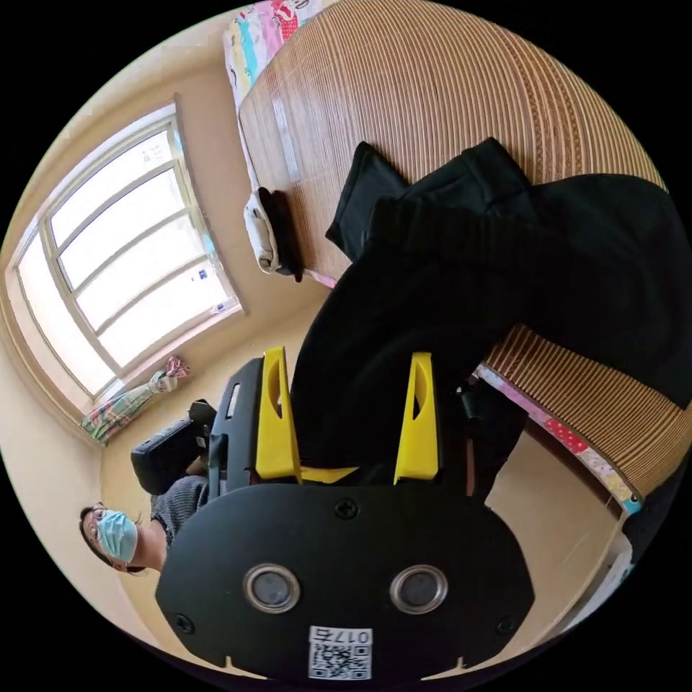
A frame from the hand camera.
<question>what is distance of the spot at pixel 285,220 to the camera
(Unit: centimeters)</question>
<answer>56.4</answer>
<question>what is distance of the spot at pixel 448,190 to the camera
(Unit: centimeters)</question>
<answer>16.5</answer>
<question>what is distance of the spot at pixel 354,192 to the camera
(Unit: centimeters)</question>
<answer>28.8</answer>
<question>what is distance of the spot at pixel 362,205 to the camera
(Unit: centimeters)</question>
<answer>29.3</answer>
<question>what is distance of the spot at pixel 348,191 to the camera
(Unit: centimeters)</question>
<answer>29.7</answer>
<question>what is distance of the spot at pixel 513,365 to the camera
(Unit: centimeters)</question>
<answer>21.5</answer>
